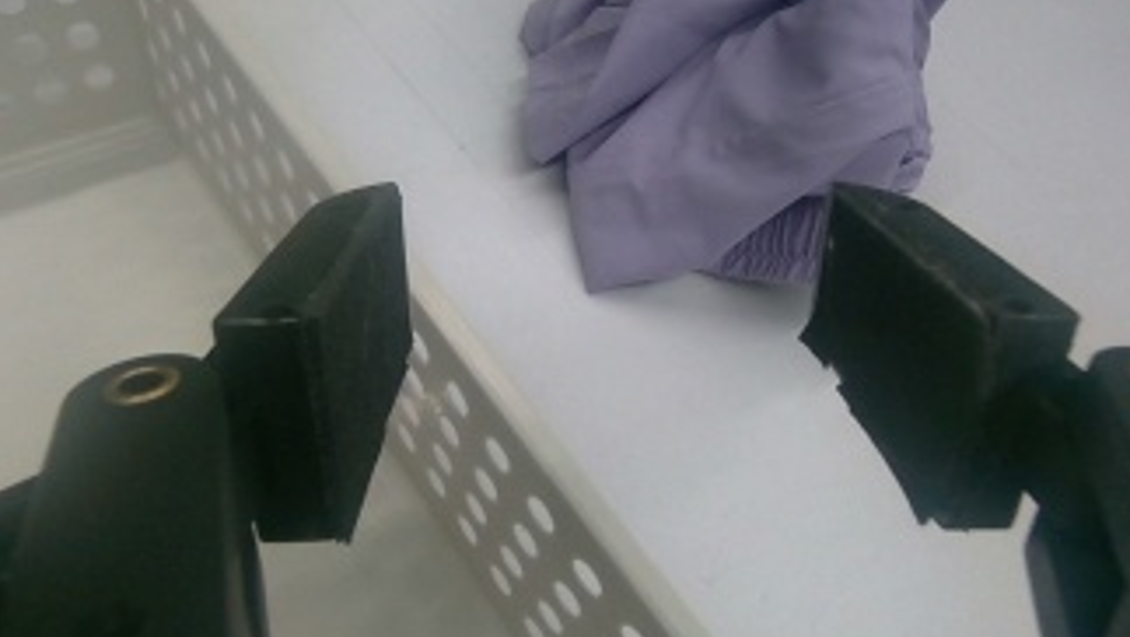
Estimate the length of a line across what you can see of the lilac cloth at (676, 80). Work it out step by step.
Real span: about 14.4 cm
Edge pixels: (530, 80), (918, 80)
Apparent span = 918 - 530 = 388 px
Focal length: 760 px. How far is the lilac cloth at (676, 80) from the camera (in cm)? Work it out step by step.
Distance = focal length * real span / apparent span = 760 * 14.4 / 388 = 28.2 cm
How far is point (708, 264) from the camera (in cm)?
25.7
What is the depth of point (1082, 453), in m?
0.07
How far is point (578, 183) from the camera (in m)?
0.28
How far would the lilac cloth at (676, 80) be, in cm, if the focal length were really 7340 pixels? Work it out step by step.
Distance = focal length * real span / apparent span = 7340 * 14.4 / 388 = 272.4 cm
